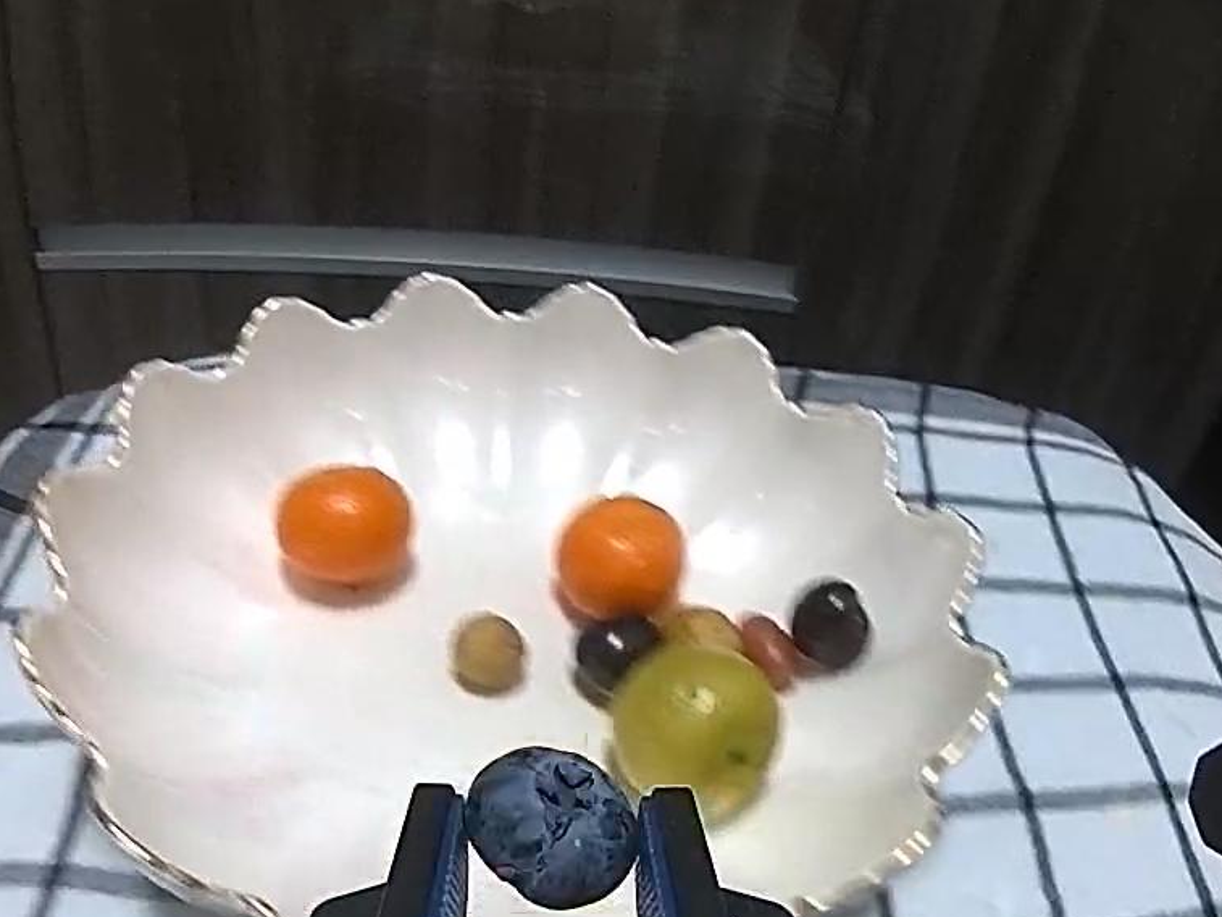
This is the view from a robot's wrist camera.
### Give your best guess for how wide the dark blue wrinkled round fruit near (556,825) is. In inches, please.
0.9 inches

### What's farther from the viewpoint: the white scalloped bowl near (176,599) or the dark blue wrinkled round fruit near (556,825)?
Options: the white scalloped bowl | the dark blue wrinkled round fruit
the white scalloped bowl

